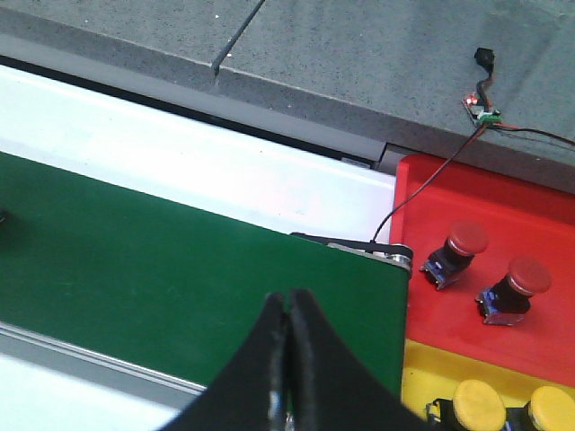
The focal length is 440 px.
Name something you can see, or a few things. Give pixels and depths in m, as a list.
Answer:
- yellow tray (431, 364): 0.403 m
- red tray (503, 211): 0.556 m

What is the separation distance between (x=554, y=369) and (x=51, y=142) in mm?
599

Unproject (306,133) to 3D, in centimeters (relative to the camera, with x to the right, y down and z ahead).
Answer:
(2.8, -9.3, 57.0)

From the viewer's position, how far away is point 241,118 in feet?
1.906

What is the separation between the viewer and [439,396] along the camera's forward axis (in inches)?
15.63

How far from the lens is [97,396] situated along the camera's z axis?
36.1cm

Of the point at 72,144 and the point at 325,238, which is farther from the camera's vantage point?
the point at 72,144

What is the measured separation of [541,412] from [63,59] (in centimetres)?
63.7

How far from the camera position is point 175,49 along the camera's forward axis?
0.526 metres

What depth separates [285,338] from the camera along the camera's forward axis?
0.090 m

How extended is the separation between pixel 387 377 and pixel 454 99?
35.5 centimetres

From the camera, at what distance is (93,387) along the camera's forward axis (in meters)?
0.365

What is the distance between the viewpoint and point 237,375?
0.249 feet

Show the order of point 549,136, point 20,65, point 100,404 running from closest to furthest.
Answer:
1. point 100,404
2. point 549,136
3. point 20,65

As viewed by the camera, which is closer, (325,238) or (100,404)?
(100,404)

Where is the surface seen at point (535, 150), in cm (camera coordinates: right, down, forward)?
(27.7, -6.1, 49.5)

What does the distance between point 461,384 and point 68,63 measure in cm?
57.9

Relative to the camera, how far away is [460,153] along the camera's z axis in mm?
516
